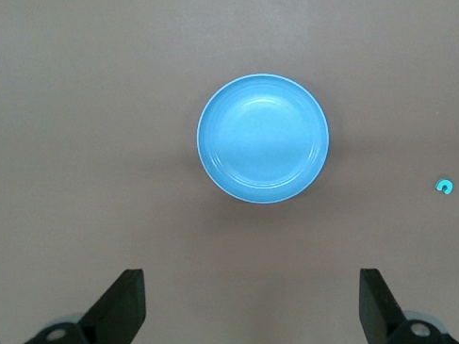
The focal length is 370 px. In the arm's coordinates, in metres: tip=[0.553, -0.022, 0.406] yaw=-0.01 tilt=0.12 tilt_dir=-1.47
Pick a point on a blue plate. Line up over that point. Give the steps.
Blue plate: at (264, 139)
Spot straight below the gripper: (266, 125)
Gap right in the picture ≈ -0.004 m
Gap up in the picture ≈ -0.020 m
Picture right, in the arm's axes = (cos(yaw), sin(yaw)) = (cos(-0.01), sin(-0.01)) = (1.000, -0.010)
Picture up, in the arm's axes = (-sin(yaw), cos(yaw)) = (0.010, 1.000)
Move = gap right × picture right + gap up × picture up = -0.004 × (1.000, -0.010) + (-0.020) × (0.010, 1.000) = (-0.004, -0.020) m
Target = tip + move = (0.553, -0.022) + (-0.004, -0.020) = (0.549, -0.042) m
Length of the move = √((-0.004)² + (-0.020)²) = 0.02040 m
Already lined up (within 0.02 m)? 0.02040 ≥ 0.02, so no
